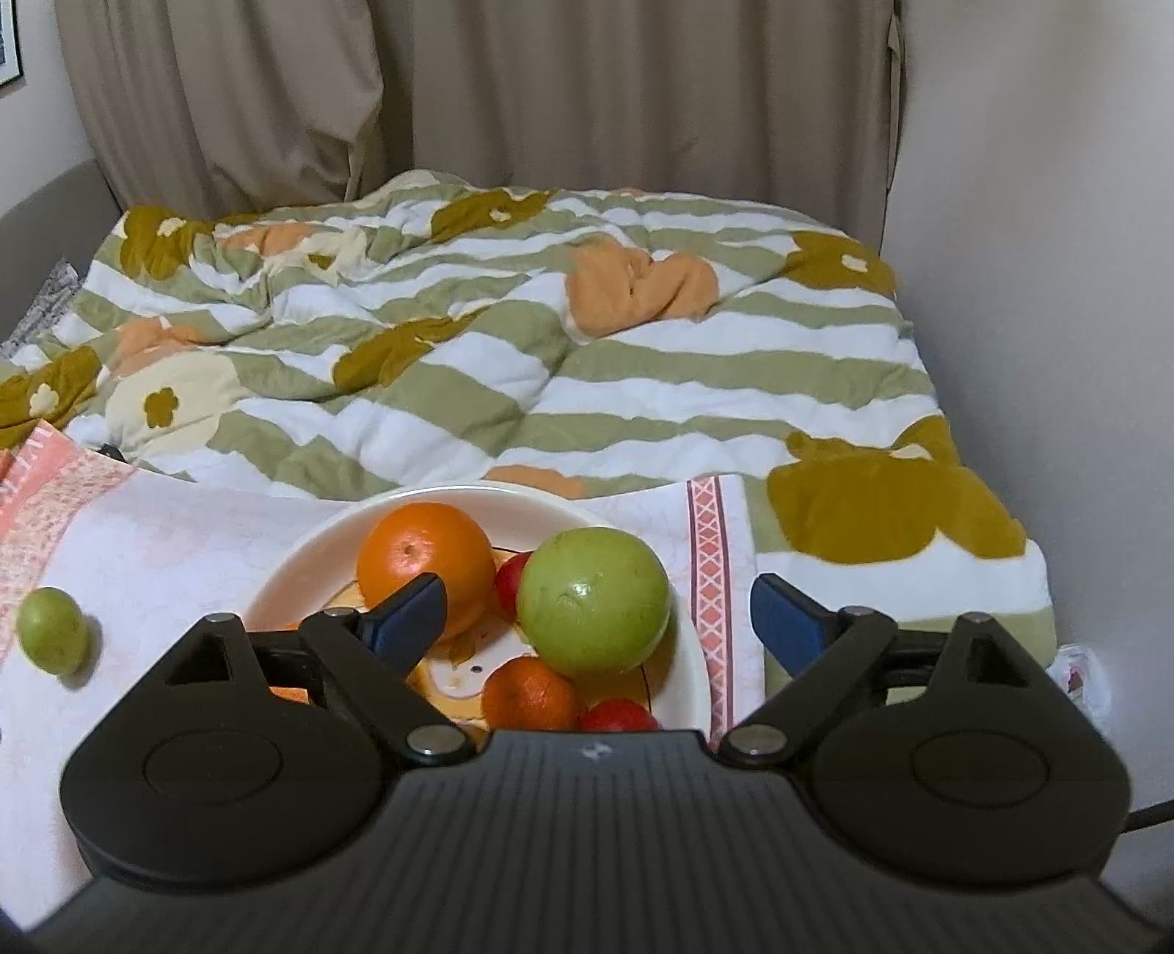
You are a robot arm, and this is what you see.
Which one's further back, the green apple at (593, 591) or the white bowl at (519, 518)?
white bowl
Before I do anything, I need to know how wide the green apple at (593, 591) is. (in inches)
2.1
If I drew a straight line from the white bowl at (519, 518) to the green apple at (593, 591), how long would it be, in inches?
3.1
